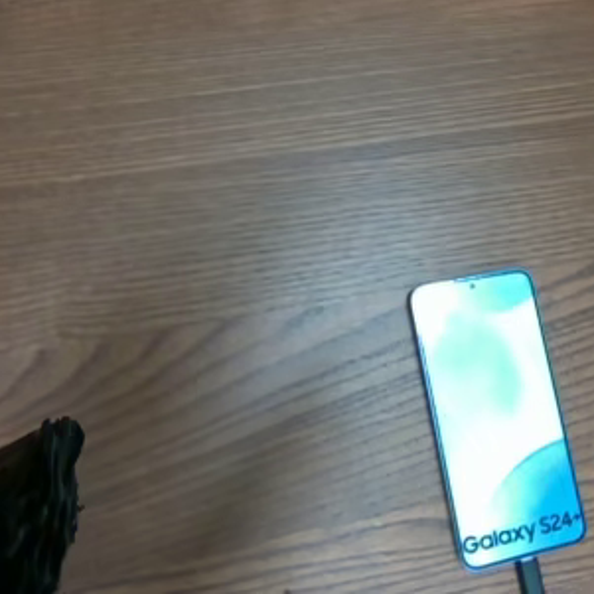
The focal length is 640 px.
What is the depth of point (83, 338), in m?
0.339
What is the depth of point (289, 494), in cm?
34.3
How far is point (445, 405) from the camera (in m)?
0.358
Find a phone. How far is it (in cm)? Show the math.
Pixel: (516, 506)
Endpoints: (435, 429), (559, 405)
Size in pixels = √((559 − 435)² + (429 − 405)²) = 126 px
Real size ≈ 7.4 cm
Depth = focal length × real size / size in pixels = 640 × 7.4 / 126 = 37.6 cm
